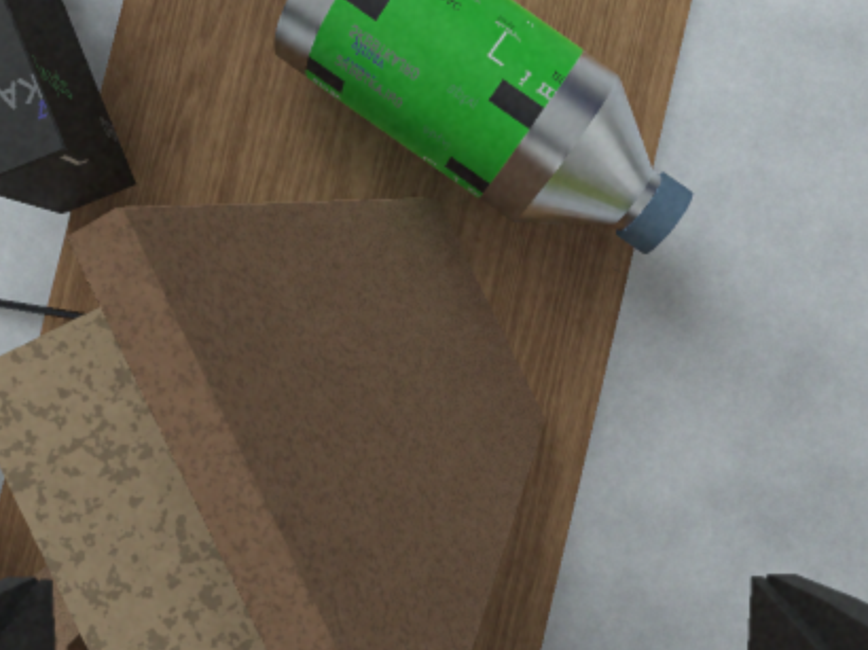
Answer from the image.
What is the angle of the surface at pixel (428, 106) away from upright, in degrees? 48
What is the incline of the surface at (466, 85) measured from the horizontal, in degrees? 17
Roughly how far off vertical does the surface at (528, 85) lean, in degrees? 87
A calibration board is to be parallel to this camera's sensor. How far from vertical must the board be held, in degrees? 86
